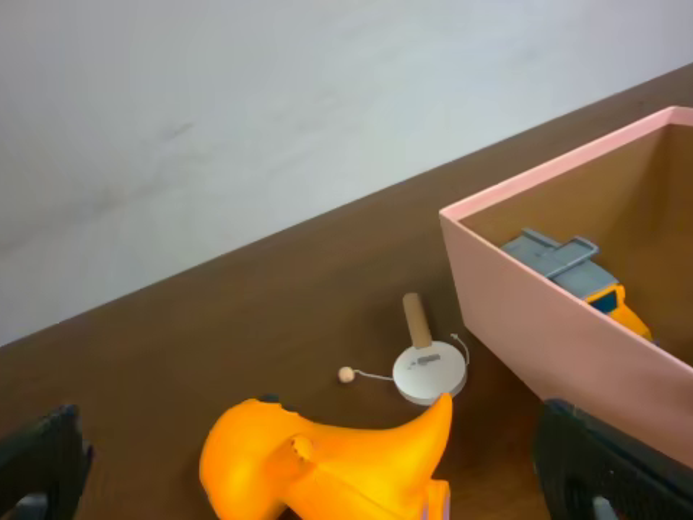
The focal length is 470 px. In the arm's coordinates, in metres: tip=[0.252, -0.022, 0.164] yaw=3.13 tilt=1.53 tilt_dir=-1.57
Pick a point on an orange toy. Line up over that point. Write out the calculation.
Orange toy: at (328, 448)
Where the gripper would land: below the image
Error right in the image ≈ -0.031 m
Error up in the image ≈ 0.091 m
Image right, in the arm's axes = (cos(yaw), sin(yaw)) = (cos(3.13), sin(3.13)) = (-1.000, 0.012)
Image up, in the arm's axes = (-sin(yaw), cos(yaw)) = (-0.012, -1.000)
Move = error right × image right + error up × image up = -0.031 × (-1.000, 0.012) + 0.091 × (-0.012, -1.000) = (0.030, -0.091) m
New position = tip + move = (0.252, -0.022) + (0.030, -0.091) = (0.282, -0.113) m
Length of the move = √(0.030² + (-0.091)²) = 0.096 m
Lined up already (within 0.02 m)? 0.096 ≥ 0.02, so no
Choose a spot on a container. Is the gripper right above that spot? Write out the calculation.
Container: at (573, 340)
Where the gripper would land: below the image
Error right in the image ≈ 0.097 m
Error up in the image ≈ 0.110 m
Image right, in the arm's axes = (cos(yaw), sin(yaw)) = (cos(3.13), sin(3.13)) = (-1.000, 0.012)
Image up, in the arm's axes = (-sin(yaw), cos(yaw)) = (-0.012, -1.000)
Move = error right × image right + error up × image up = 0.097 × (-1.000, 0.012) + 0.110 × (-0.012, -1.000) = (-0.098, -0.109) m
New position = tip + move = (0.252, -0.022) + (-0.098, -0.109) = (0.154, -0.131) m
Length of the move = √((-0.098)² + (-0.109)²) = 0.147 m
Lined up (within 0.02 m)? 0.147 ≥ 0.02, so no
